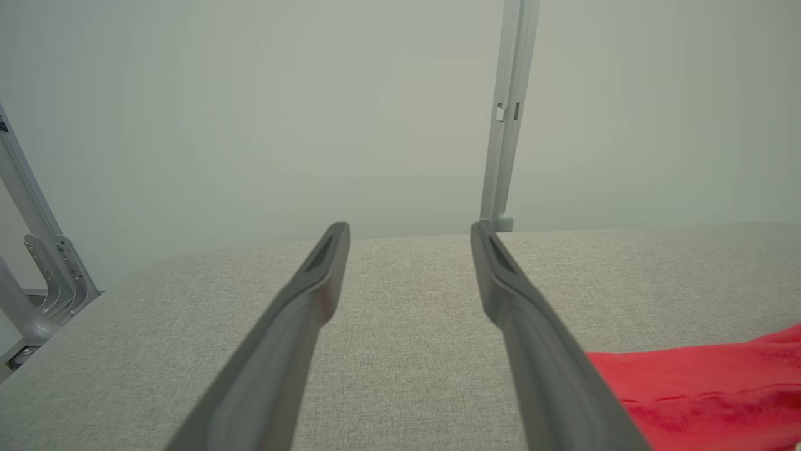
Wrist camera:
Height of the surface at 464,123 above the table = 102 mm
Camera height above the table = 200 mm
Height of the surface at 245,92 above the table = 177 mm
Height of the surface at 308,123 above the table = 114 mm
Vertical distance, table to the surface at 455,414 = 0 mm
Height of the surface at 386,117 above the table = 120 mm
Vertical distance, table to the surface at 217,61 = 233 mm
